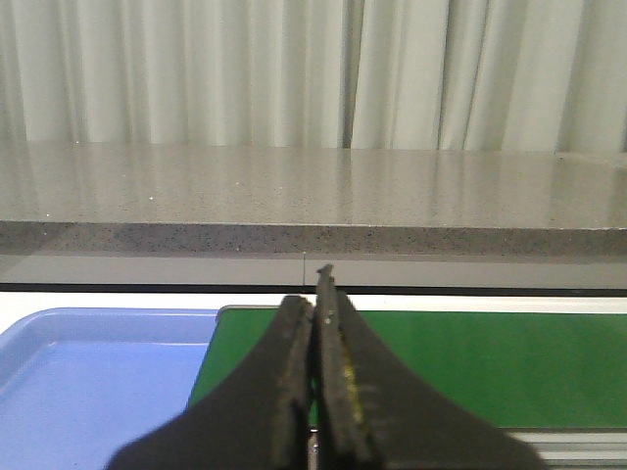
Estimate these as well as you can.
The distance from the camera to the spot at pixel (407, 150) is 103 centimetres.
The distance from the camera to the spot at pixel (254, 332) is 39 centimetres.
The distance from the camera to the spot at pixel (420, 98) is 99 centimetres.
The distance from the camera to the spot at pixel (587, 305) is 60 centimetres.
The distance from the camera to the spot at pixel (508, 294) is 62 centimetres.
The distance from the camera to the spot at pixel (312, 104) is 101 centimetres.
